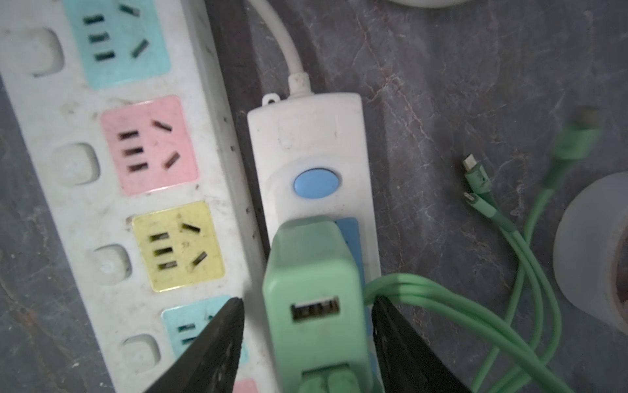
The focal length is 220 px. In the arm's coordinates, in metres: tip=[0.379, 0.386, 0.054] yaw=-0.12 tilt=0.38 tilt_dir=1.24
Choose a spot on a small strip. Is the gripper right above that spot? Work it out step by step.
Small strip: at (306, 136)
Where the gripper would land: (310, 315)
Gap right in the picture ≈ -0.002 m
Gap up in the picture ≈ 0.072 m
Picture right, in the arm's axes = (cos(yaw), sin(yaw)) = (cos(-0.12), sin(-0.12)) = (0.993, -0.120)
Picture up, in the arm's axes = (-sin(yaw), cos(yaw)) = (0.120, 0.993)
Move = gap right × picture right + gap up × picture up = -0.002 × (0.993, -0.120) + 0.072 × (0.120, 0.993) = (0.007, 0.072) m
Goal = tip + move = (0.379, 0.386) + (0.007, 0.072) = (0.386, 0.458) m
Length of the move = √(0.007² + 0.072²) = 0.072 m
Lined up (within 0.02 m)? 0.072 ≥ 0.02, so no
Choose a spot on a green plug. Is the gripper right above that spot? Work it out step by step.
Green plug: at (313, 272)
Where the gripper would land: (310, 315)
Gap right in the picture ≈ -0.002 m
Gap up in the picture ≈ 0.031 m
Picture right, in the arm's axes = (cos(yaw), sin(yaw)) = (cos(-0.12), sin(-0.12)) = (0.993, -0.120)
Picture up, in the arm's axes = (-sin(yaw), cos(yaw)) = (0.120, 0.993)
Move = gap right × picture right + gap up × picture up = -0.002 × (0.993, -0.120) + 0.031 × (0.120, 0.993) = (0.002, 0.031) m
Goal = tip + move = (0.379, 0.386) + (0.002, 0.031) = (0.381, 0.417) m
Length of the move = √(0.002² + 0.031²) = 0.031 m
Lined up (within 0.02 m)? 0.031 ≥ 0.02, so no
